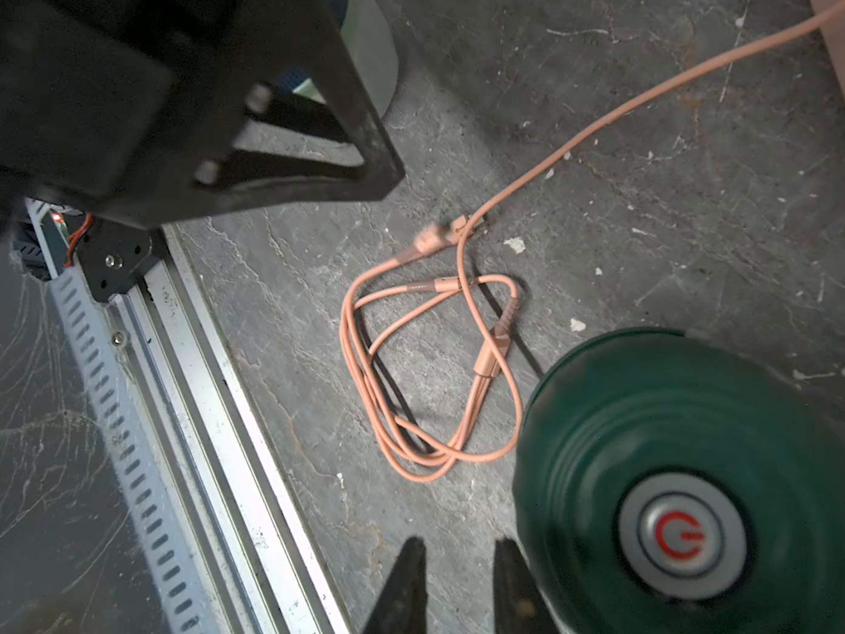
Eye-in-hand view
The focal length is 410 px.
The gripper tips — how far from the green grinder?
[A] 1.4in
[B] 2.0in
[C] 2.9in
[B] 2.0in

